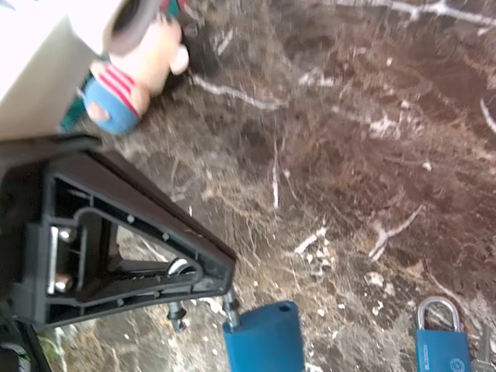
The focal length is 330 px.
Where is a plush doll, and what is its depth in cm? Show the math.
Location: (128, 80)
Edge pixels: (92, 119), (177, 23)
Size in pixels = sqrt((177 - 92)^2 + (119 - 23)^2) = 128 px
Physical size: about 16.7 cm
Distance = focal length * physical size / size in pixels = 330 * 16.7 / 128 = 43.1 cm
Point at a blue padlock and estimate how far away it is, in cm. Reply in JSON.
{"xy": [442, 350], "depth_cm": 27.0}
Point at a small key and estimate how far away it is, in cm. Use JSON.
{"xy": [482, 367], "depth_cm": 26.7}
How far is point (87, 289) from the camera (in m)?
0.144
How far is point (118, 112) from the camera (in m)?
0.462
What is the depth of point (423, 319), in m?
0.287
